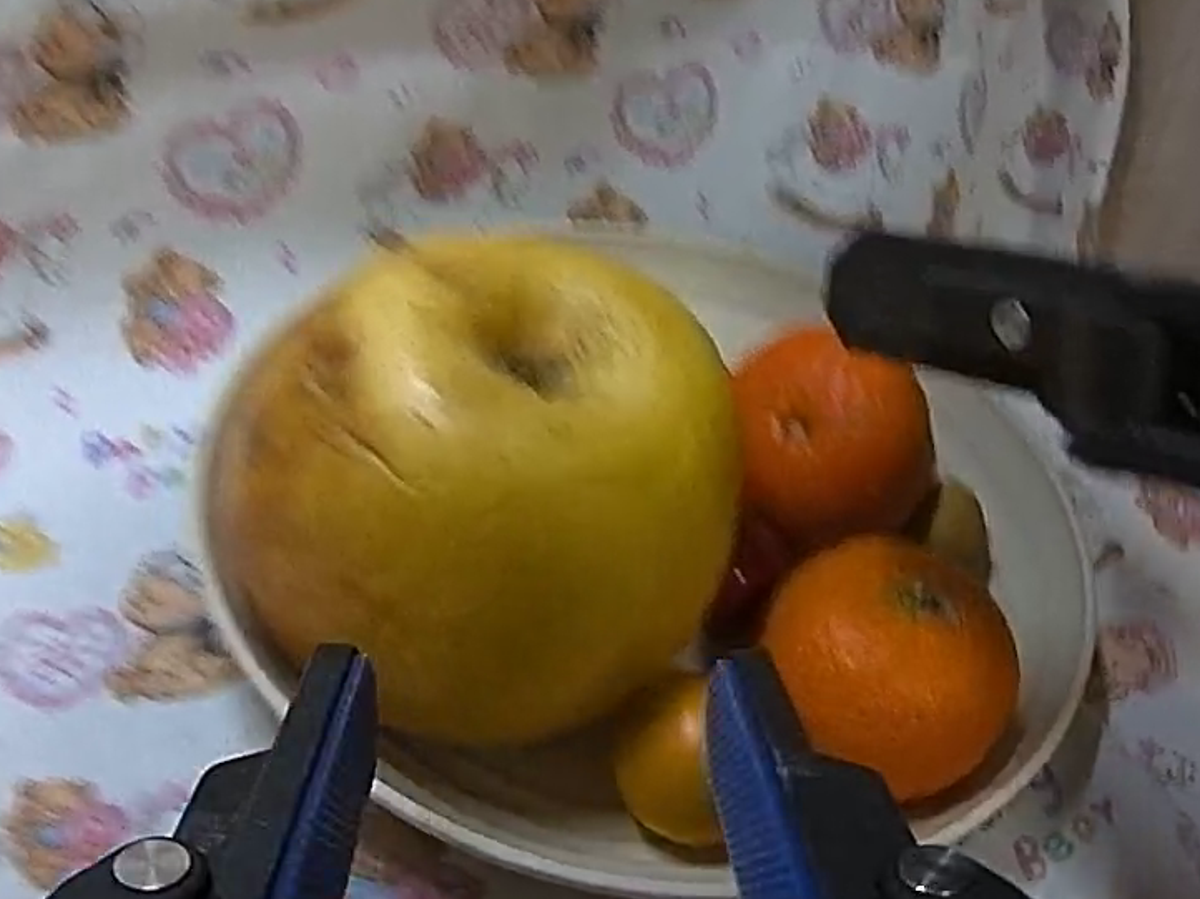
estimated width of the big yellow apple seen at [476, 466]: 87 mm
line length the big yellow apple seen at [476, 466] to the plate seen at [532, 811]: 70 mm
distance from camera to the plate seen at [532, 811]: 170 mm
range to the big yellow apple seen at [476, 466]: 141 mm
